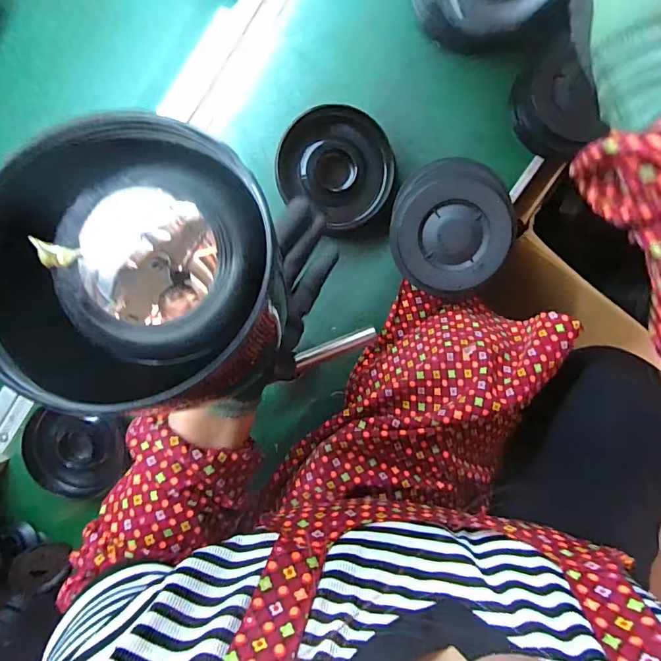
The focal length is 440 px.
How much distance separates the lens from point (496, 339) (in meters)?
0.44

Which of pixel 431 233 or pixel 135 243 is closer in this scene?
pixel 135 243

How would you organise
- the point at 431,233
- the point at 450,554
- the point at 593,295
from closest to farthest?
the point at 450,554, the point at 431,233, the point at 593,295

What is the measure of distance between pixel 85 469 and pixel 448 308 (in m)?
0.46

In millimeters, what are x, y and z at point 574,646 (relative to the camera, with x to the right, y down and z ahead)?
(125, 163, 228)

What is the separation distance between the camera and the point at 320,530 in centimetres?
31.0

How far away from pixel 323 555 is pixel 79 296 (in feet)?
0.70

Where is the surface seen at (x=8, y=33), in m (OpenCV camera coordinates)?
(-0.360, -0.332, 0.496)

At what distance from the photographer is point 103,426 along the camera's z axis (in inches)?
21.15

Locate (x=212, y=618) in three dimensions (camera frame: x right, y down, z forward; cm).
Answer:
(-6.7, 16.4, 25.3)

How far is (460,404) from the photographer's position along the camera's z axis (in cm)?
39.9

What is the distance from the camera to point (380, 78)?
491 mm

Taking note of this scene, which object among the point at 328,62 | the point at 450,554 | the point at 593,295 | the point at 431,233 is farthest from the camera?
the point at 593,295

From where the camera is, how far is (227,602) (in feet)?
0.85

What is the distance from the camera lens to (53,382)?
22.2 cm

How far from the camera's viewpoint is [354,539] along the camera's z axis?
0.30m

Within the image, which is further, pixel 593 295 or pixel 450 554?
pixel 593 295

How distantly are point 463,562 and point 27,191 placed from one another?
12.67 inches

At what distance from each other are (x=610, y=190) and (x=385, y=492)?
0.32m

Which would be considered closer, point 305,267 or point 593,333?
point 305,267

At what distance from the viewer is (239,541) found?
306 millimetres

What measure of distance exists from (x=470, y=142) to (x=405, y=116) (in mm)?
78

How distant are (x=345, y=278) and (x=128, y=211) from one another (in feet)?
1.09
